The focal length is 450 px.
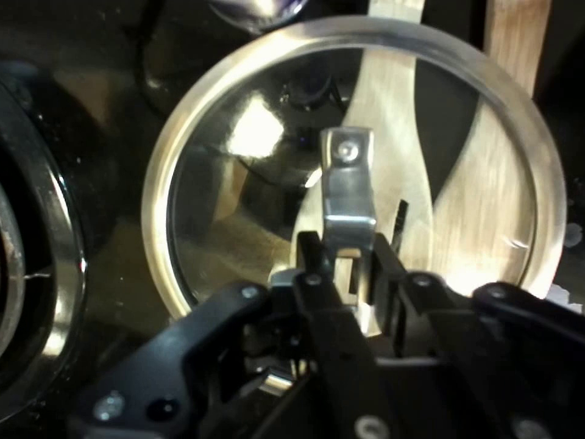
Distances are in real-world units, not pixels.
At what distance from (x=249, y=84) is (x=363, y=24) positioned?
0.049 m

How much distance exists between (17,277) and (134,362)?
0.464 ft

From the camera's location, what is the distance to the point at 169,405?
83 mm

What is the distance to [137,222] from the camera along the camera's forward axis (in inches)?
8.13

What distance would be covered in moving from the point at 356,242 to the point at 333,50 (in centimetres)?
7.7

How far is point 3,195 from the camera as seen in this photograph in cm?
18.7

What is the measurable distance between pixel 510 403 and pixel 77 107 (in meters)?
0.189

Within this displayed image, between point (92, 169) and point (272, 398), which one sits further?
point (272, 398)

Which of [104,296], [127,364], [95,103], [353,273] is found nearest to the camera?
[127,364]

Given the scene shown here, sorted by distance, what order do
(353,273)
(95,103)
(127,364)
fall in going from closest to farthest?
(127,364), (353,273), (95,103)

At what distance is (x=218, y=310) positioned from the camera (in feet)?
0.367

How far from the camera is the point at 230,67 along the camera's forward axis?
0.581 ft

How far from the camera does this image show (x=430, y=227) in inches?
7.62

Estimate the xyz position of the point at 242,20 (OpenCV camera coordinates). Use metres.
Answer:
(-0.020, -0.079, 0.176)

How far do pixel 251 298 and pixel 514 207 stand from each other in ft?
0.416

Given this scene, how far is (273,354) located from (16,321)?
0.499ft

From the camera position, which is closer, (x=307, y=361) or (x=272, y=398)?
(x=307, y=361)

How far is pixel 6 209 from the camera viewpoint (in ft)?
0.618

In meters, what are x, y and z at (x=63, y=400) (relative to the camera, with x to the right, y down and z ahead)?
(-0.126, 0.100, 0.239)

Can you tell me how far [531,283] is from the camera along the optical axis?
0.645 feet

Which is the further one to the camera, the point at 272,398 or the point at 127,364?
the point at 272,398

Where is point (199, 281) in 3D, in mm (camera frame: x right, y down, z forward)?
(-45, 30, 214)

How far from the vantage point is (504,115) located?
180 mm
